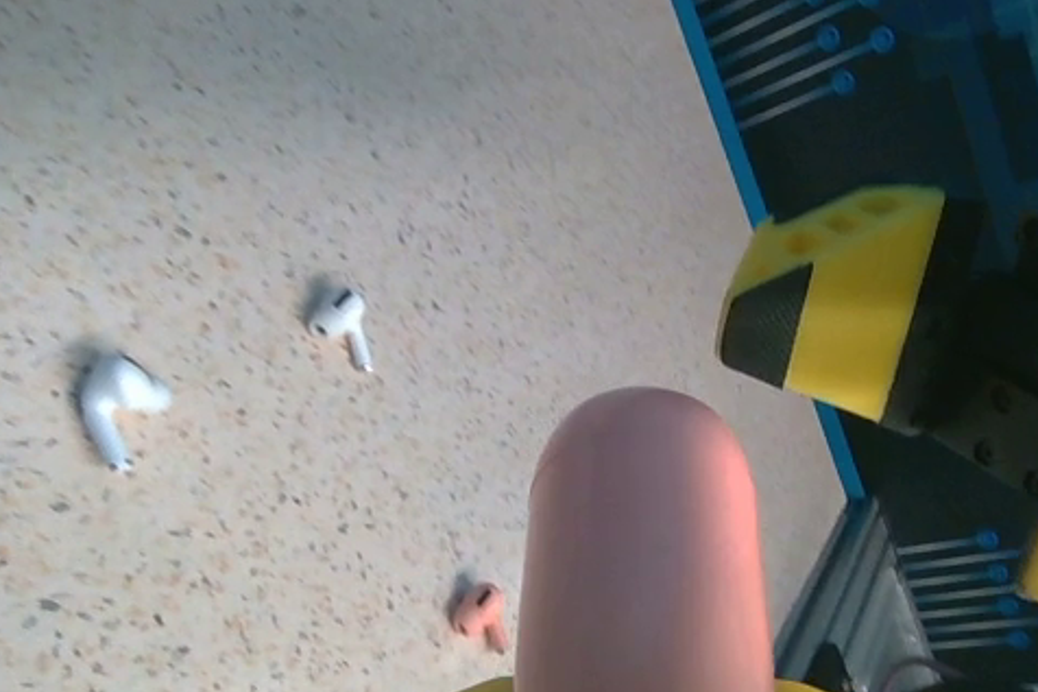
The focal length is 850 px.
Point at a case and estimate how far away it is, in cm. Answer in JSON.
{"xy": [637, 638], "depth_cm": 6.1}
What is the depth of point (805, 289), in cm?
18.1
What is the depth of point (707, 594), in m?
0.064
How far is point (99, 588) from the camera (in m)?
0.234
